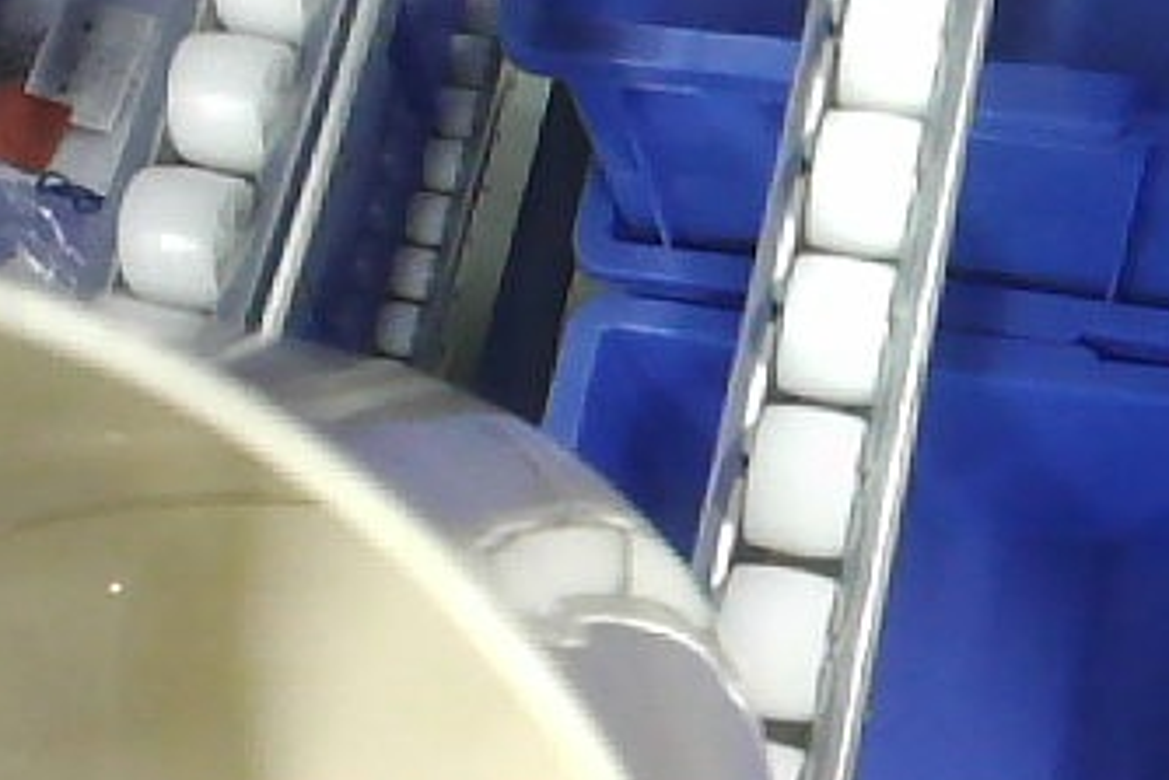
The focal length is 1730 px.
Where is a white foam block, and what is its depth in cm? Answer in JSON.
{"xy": [866, 152], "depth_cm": 38.2}
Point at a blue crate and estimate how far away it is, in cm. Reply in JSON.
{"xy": [1114, 666], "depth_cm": 85.0}
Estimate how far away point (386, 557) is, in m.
0.152
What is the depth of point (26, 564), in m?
0.163
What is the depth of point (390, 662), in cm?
15.9
